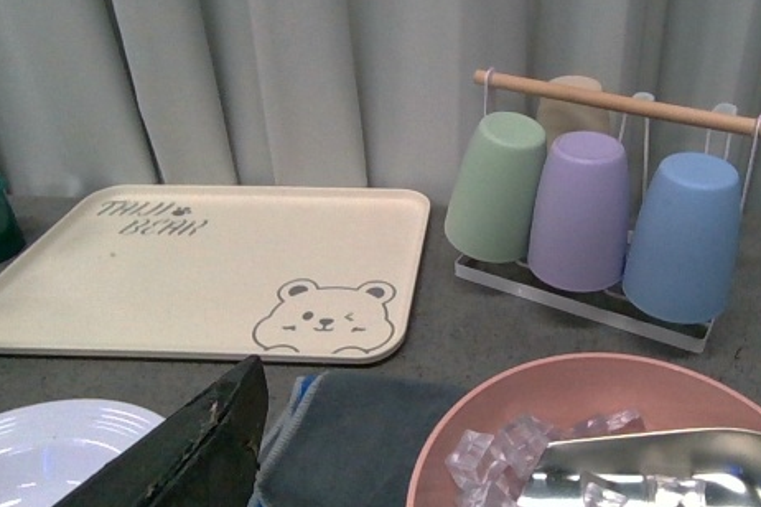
the plate at (x=12, y=463) up/down offset (gripper frame): Down by 10.5 inches
fingertip-to-plate at (x=12, y=463) lateral offset: Left by 11.7 inches
fingertip move to the metal scoop at (x=758, y=476): Right by 5.0 inches, then down by 7.2 inches, then forward by 5.0 inches
